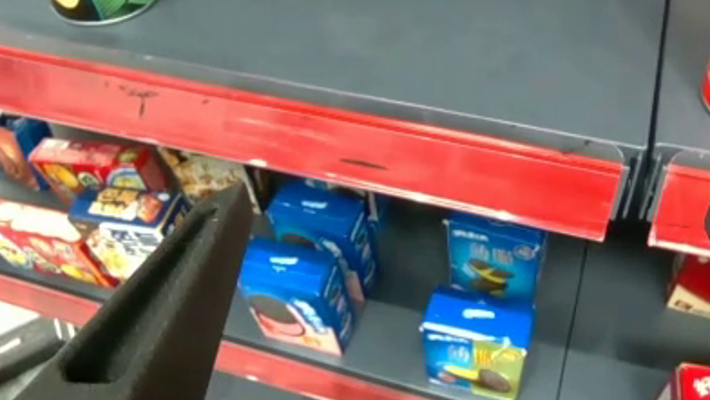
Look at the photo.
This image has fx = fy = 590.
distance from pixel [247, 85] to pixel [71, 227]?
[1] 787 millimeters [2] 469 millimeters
2
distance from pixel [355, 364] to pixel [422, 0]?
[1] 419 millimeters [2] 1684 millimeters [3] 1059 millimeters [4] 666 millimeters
1
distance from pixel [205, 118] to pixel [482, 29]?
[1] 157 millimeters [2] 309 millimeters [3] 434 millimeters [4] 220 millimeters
1
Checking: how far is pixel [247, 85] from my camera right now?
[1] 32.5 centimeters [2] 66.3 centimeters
1
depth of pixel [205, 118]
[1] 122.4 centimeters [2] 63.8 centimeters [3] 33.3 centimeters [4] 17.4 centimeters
3
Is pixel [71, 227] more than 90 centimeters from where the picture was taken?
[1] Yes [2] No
2
